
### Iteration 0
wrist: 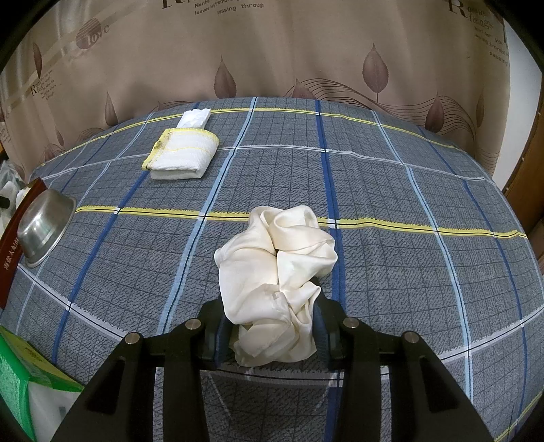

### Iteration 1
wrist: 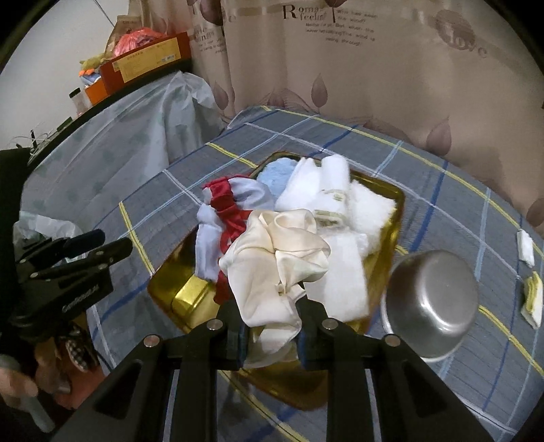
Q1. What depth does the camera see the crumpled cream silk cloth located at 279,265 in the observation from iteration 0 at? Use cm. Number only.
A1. 9.7

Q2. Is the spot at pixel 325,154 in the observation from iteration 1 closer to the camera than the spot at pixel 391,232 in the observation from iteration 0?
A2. No

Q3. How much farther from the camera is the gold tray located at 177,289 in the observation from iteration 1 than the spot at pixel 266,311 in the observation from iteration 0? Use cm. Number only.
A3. 11.8

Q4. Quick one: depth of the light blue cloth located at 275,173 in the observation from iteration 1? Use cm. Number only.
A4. 24.4

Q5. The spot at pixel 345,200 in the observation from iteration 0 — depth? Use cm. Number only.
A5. 17.2

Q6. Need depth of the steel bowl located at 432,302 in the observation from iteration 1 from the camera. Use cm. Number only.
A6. 13.0

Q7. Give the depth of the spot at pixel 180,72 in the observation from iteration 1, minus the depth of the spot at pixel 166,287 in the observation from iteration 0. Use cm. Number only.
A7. 44.5

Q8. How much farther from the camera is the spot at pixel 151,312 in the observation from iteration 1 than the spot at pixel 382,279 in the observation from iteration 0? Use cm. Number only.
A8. 6.8

